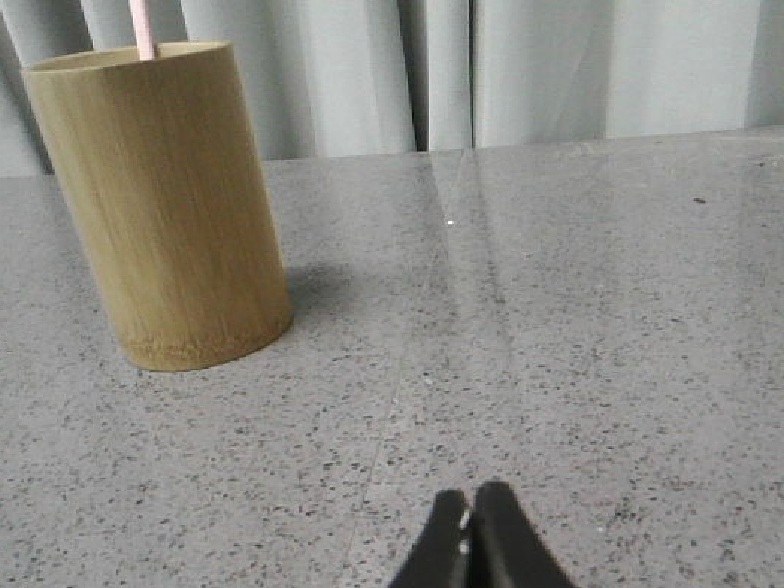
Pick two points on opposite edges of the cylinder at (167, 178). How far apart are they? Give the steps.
True span ≈ 14.8 cm
Edges: (121, 48), (232, 360)
Span in pixels = √((232 − 121)² + (360 − 48)²) = 331 px
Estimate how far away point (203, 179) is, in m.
0.296
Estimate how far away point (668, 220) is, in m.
0.450
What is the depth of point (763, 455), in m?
0.243
